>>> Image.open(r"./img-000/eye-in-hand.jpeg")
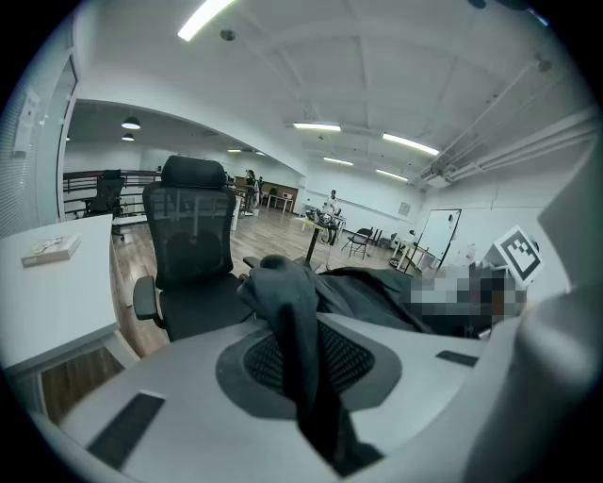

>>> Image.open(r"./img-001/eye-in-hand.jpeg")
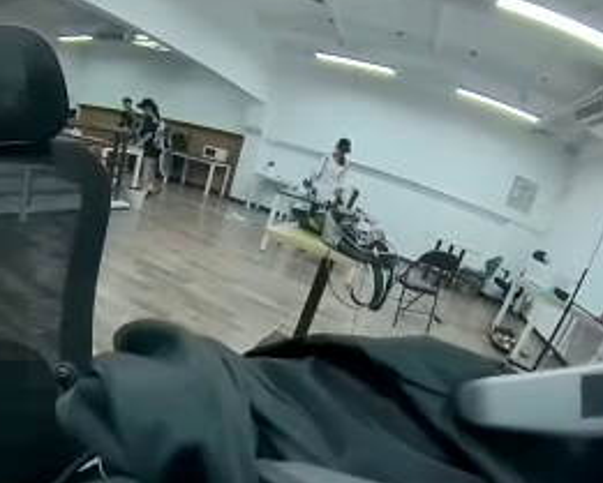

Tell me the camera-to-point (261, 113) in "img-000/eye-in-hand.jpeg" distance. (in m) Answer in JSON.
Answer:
{"result_m": 3.09}
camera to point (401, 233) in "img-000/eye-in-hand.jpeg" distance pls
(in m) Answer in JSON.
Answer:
{"result_m": 5.20}
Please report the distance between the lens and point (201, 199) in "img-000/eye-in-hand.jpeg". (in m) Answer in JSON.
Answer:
{"result_m": 0.67}
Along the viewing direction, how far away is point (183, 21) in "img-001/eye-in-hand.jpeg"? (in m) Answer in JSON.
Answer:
{"result_m": 3.76}
